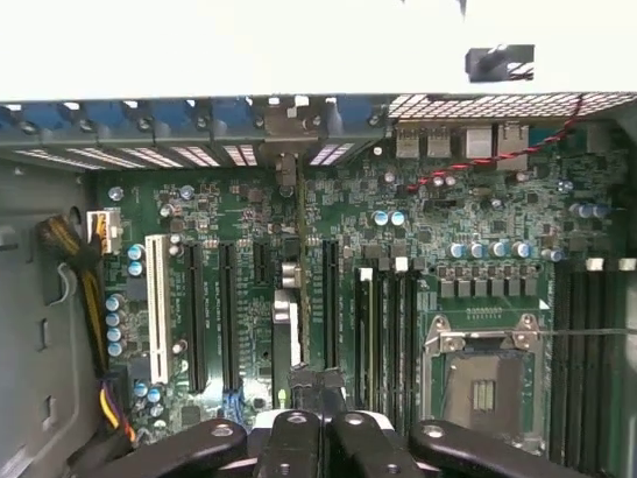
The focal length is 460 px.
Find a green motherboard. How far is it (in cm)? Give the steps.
Position in the image: (420, 292)
Endpoints: (113, 310), (567, 291)
Size in the image = √((567 - 113)² + (310 - 291)²) = 454 px
True size ≈ 27.7 cm
Distance = focal length · true size / size in the image = 460 · 27.7 / 454 = 28.1 cm
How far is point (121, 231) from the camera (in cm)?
26.3
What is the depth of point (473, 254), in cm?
27.3
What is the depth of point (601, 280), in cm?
28.0
